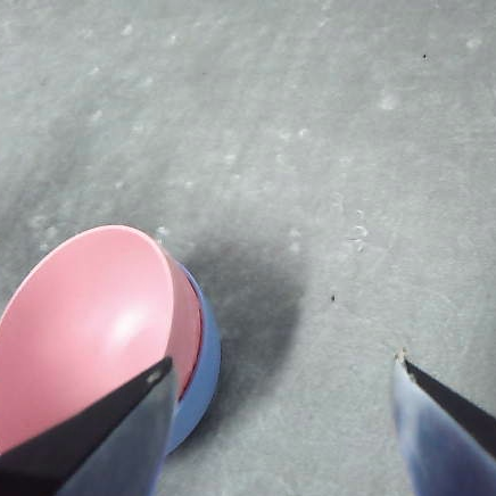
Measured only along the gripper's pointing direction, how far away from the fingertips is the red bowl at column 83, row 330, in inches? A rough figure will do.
8 in
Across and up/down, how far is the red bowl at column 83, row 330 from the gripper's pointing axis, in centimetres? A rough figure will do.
left by 14 cm; down by 10 cm
